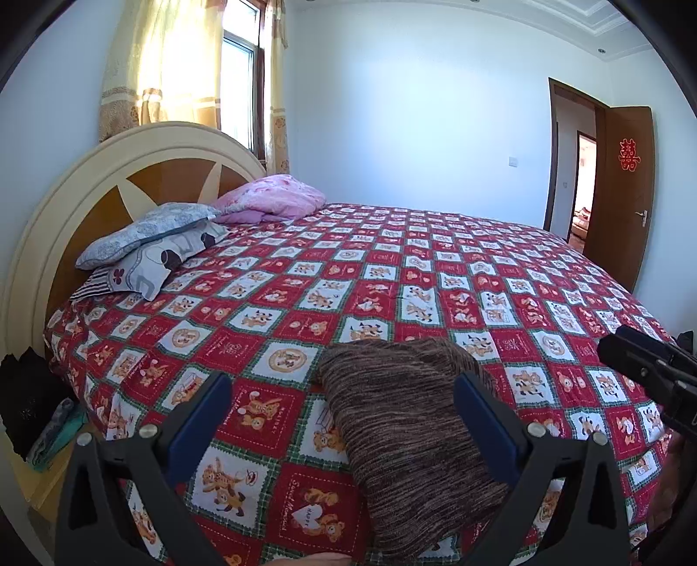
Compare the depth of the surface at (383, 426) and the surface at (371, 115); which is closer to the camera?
The surface at (383, 426).
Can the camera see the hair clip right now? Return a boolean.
False
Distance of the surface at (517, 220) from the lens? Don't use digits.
One hundred eighty-six centimetres.
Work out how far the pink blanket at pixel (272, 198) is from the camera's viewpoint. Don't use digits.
One hundred five centimetres.
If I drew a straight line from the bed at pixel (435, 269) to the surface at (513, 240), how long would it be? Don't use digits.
Fifty-four centimetres.
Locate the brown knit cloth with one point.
(404, 421)
